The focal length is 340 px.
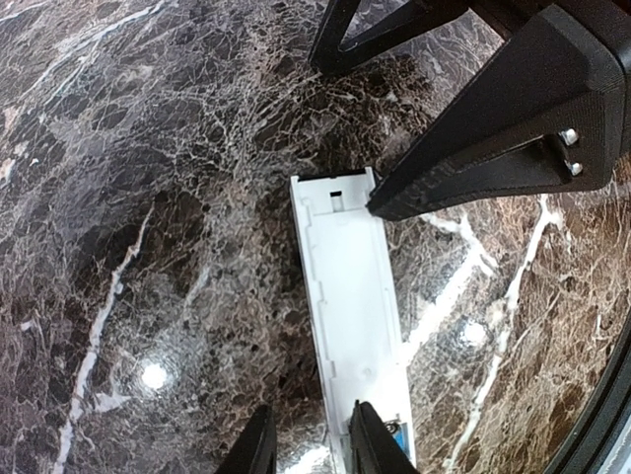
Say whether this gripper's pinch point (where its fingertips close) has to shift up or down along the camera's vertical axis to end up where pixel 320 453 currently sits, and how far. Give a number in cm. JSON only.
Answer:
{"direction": "down", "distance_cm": 3.6}

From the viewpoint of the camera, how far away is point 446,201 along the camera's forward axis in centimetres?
10.1

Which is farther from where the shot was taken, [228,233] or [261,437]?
[228,233]

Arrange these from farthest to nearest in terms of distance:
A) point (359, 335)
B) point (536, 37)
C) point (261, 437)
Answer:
1. point (359, 335)
2. point (261, 437)
3. point (536, 37)

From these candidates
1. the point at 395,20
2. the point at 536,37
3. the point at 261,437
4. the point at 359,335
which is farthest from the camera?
the point at 395,20

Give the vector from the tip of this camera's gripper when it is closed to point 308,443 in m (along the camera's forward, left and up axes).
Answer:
(0.030, 0.002, -0.031)

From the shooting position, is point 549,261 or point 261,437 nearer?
point 261,437

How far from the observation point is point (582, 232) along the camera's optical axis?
5.81 inches

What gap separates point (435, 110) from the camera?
15.0 centimetres

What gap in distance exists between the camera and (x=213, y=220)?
13.4cm

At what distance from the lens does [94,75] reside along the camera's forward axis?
140mm

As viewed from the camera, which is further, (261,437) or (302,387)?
(302,387)

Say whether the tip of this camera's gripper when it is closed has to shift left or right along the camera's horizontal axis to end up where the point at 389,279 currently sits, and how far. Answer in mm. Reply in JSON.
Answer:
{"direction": "right", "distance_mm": 26}

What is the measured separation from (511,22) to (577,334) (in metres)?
0.16

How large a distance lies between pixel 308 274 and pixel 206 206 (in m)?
0.05

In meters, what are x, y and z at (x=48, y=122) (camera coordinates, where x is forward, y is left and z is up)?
(0.134, 0.135, 0.060)

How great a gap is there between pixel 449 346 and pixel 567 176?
0.281 feet

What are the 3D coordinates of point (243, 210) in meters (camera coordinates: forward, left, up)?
(0.135, 0.026, 0.011)

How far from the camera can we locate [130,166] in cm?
13.4

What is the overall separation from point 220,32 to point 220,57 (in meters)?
0.02

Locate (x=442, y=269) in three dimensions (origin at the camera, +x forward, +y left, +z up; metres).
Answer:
(0.138, -0.058, -0.013)

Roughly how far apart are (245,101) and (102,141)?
0.232ft

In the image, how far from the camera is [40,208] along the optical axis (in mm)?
128

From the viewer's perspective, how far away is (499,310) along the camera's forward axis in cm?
13.7

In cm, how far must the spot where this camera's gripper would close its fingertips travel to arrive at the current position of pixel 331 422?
1.6

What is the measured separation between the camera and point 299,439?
122 millimetres

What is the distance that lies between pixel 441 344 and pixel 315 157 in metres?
0.10
